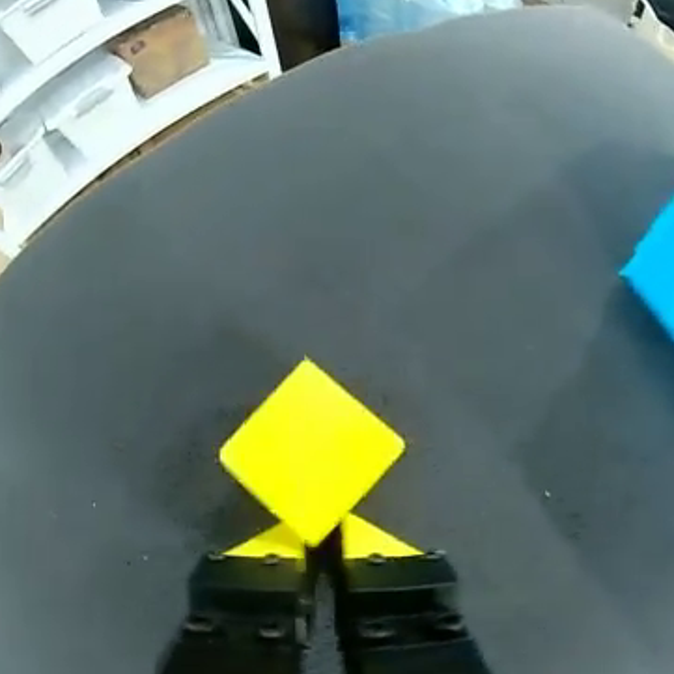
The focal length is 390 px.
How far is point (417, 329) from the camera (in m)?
0.123
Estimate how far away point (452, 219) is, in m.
0.134
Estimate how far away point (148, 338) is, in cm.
13.1
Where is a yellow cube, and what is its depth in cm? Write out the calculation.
Position in the image: (310, 452)
Opposite edges: (264, 503), (356, 400)
Size in pixels = sqrt((356 - 264)**2 + (503 - 400)**2) = 138 px
Real size ~ 3.7 cm
Distance = focal length * real size / size in pixels = 390 * 3.7 / 138 = 10.5 cm
